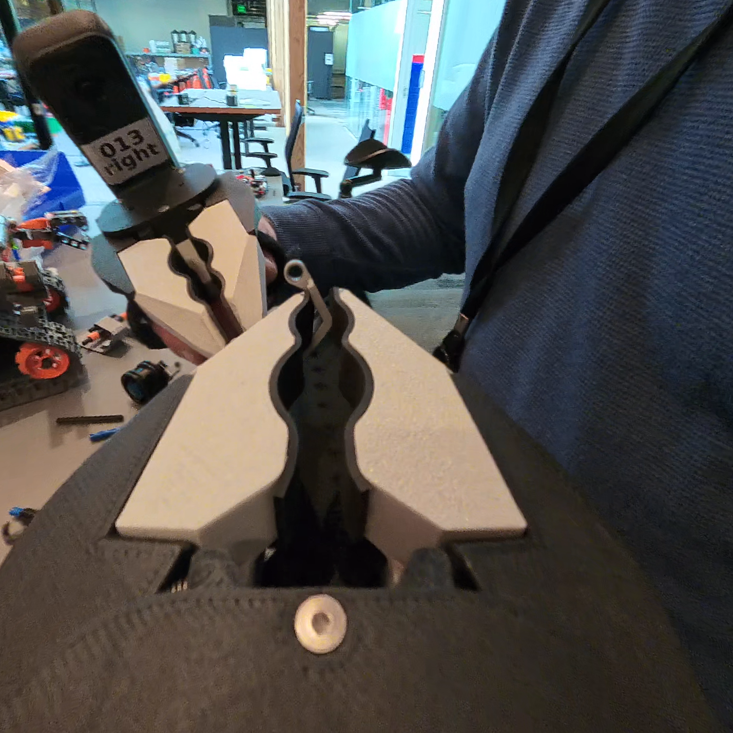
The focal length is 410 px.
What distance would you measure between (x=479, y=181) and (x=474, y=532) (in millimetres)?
268

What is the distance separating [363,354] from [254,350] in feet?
0.09

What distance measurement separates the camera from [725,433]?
180 mm

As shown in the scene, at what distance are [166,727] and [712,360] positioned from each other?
0.20m

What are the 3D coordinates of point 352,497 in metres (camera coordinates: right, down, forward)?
(-0.003, 0.023, 0.074)

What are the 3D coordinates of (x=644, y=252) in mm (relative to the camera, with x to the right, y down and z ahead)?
(118, -50, 188)

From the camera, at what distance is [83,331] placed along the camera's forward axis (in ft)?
1.25

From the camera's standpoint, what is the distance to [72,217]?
34.5 centimetres

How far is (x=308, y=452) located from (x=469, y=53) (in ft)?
13.54

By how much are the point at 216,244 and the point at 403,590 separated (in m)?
0.17

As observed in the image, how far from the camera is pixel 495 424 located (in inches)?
3.38

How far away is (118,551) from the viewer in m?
0.06

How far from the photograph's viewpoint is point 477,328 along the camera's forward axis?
11.50 inches

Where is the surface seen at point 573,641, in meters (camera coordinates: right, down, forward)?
(0.025, 0.033, 0.056)

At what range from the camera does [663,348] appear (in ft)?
0.62

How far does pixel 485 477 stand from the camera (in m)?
0.07

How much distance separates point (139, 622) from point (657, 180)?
22.5 centimetres

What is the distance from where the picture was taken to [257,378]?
3.61 inches
